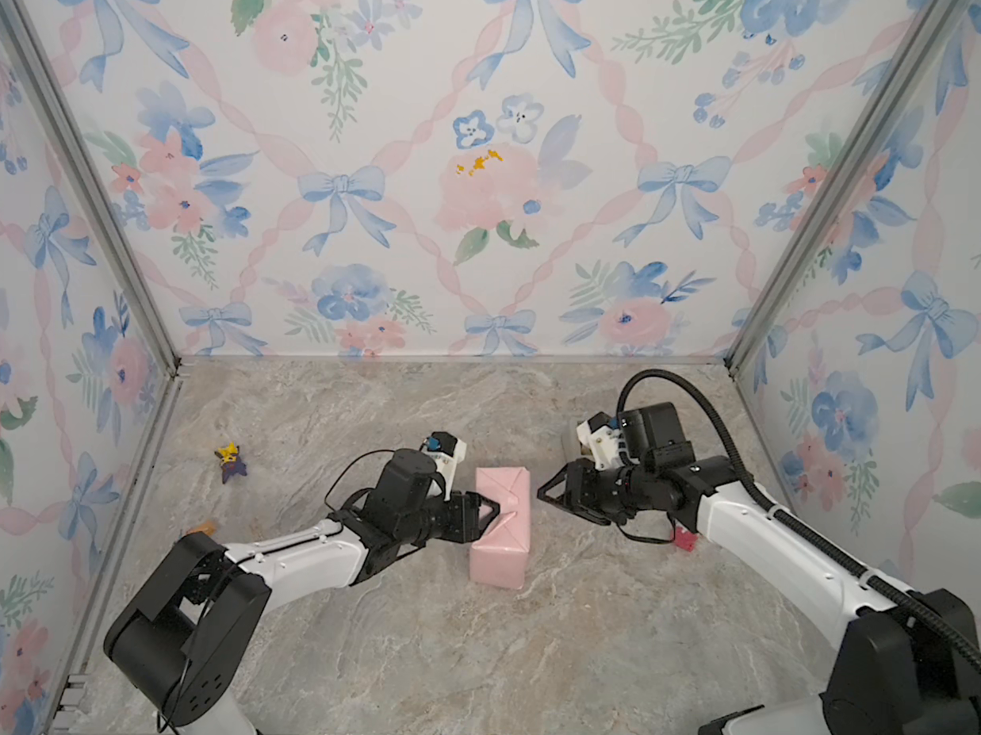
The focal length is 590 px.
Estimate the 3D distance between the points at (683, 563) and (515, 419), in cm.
38.9
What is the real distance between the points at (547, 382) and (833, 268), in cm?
52.3
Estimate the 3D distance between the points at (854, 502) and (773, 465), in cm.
20.3
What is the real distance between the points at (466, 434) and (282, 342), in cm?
44.5
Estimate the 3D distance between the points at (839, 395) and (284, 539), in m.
0.95
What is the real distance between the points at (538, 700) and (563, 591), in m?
0.17
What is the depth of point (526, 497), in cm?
87.9
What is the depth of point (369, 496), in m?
0.72
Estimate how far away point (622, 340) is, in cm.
126.5
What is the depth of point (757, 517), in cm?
56.0
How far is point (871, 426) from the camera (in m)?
0.91
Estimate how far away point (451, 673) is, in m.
0.85
